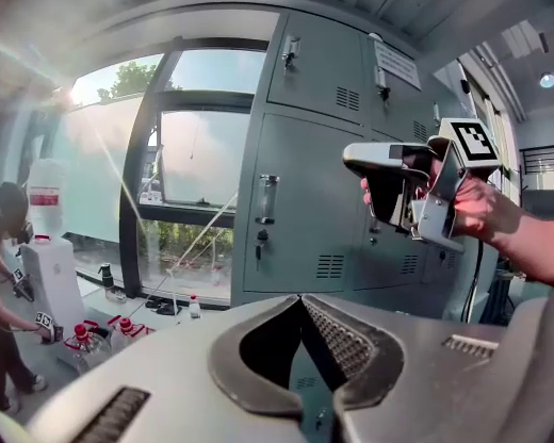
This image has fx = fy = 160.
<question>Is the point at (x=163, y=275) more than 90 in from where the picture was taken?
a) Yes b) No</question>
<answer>b</answer>
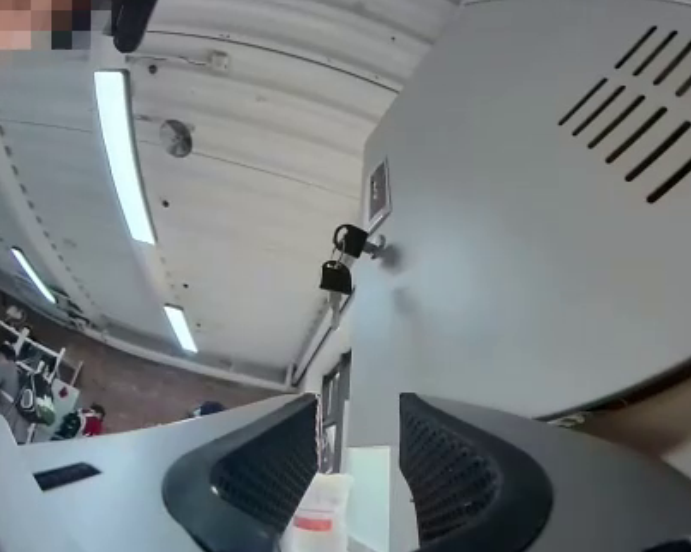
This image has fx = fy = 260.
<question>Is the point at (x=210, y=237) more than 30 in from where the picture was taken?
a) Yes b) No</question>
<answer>a</answer>
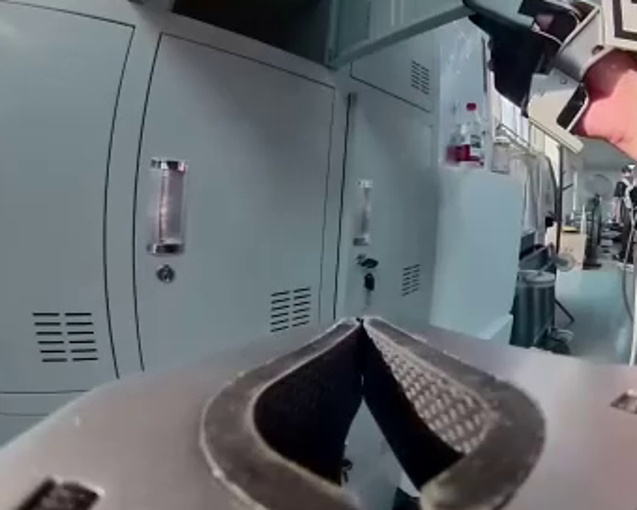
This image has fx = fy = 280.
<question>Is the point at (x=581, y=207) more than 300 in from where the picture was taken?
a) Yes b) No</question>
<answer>b</answer>
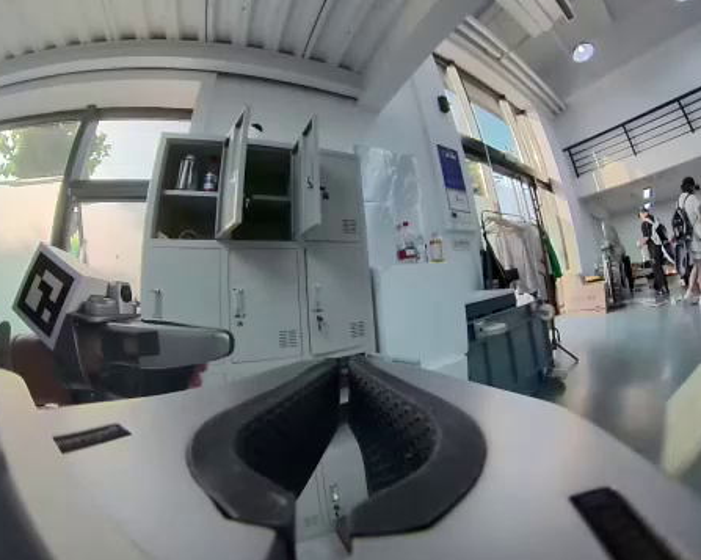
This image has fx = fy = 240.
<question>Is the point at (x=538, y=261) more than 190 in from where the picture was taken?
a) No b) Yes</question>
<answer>a</answer>
